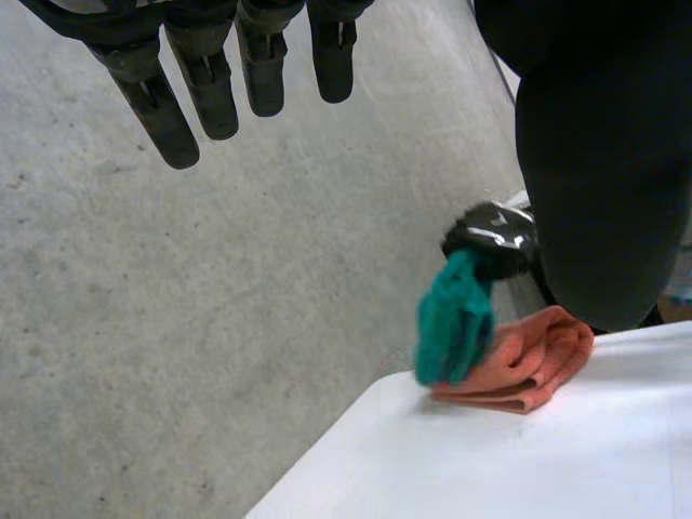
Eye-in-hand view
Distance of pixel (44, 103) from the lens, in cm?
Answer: Somewhere near 61.0 centimetres.
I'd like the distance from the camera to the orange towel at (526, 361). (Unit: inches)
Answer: It's about 22.2 inches away.
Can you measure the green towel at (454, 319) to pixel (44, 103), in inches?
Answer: It comes to 26.3 inches.
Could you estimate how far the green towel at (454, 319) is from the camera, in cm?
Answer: Somewhere near 60.4 centimetres.
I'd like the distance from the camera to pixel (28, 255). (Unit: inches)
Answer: I'd estimate 21.3 inches.
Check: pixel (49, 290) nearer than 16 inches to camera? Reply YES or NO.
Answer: NO
